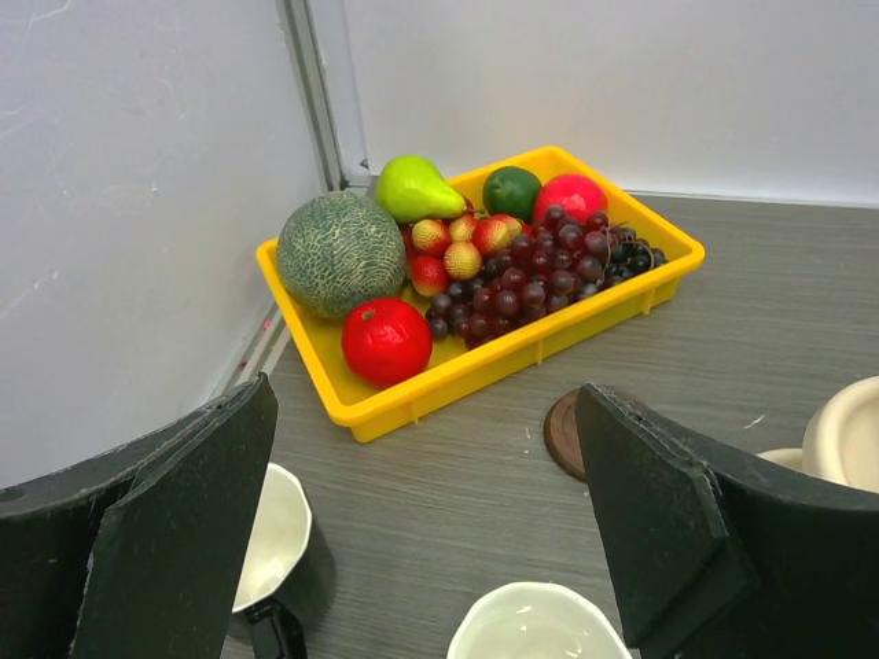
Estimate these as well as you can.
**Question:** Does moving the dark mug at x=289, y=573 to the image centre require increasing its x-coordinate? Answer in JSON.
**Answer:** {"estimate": "yes"}

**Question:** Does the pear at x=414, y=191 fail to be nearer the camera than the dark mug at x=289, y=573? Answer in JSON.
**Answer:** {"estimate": "yes"}

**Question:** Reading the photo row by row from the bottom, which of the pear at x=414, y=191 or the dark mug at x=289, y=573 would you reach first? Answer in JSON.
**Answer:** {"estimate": "the dark mug"}

